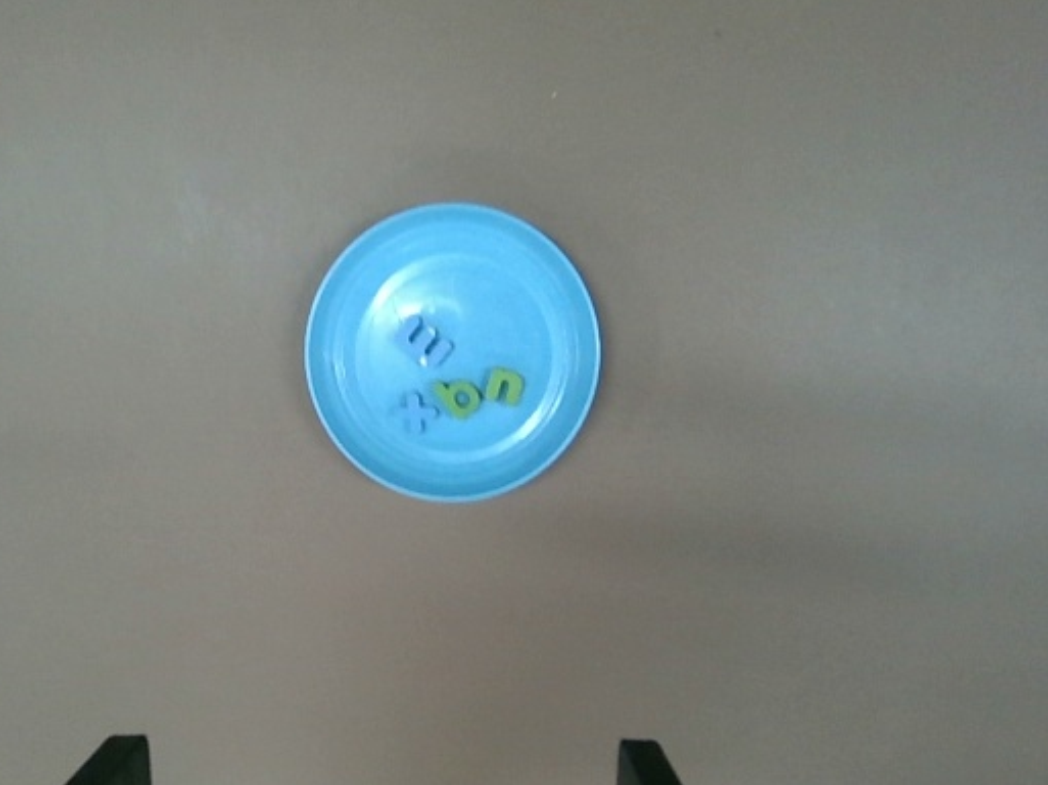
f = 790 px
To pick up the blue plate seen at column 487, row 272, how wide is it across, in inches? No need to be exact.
8 inches
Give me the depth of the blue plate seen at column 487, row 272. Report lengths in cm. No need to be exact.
54 centimetres
